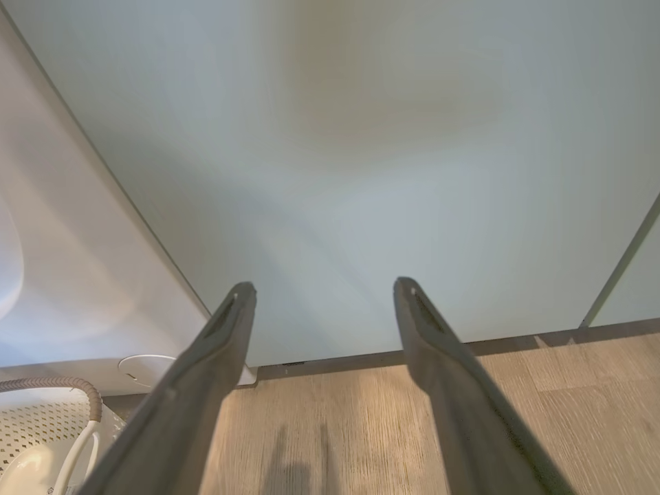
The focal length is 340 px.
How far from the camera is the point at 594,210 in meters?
0.27

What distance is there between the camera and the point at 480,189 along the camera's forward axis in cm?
25.4

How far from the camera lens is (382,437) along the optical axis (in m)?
0.43

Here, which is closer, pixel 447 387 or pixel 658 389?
pixel 447 387

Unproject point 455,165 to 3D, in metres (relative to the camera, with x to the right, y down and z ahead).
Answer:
(0.089, -0.058, 0.239)

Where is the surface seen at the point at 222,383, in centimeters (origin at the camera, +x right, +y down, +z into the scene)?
(-2.5, 3.2, 7.8)

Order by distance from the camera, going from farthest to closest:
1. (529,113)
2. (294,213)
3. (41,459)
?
(41,459) > (294,213) > (529,113)

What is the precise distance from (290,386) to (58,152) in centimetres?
41.2

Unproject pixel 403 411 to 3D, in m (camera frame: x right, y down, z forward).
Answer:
(0.100, 0.224, 0.452)

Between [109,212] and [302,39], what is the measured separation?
193 mm

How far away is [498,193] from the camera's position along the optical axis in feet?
0.85

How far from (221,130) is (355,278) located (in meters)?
0.18

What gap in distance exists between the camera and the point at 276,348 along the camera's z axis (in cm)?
40.5

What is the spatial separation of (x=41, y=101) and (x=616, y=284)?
1.698 ft

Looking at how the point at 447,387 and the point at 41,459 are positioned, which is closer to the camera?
the point at 447,387

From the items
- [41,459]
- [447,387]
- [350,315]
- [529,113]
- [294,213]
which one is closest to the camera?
[447,387]

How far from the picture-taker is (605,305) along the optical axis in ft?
1.23

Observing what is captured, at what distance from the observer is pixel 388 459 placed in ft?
1.36

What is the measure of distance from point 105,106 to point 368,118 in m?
0.16

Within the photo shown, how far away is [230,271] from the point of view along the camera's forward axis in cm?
30.6

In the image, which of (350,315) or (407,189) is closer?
(407,189)

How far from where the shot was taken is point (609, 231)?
0.29 metres

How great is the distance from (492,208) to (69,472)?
0.45 meters
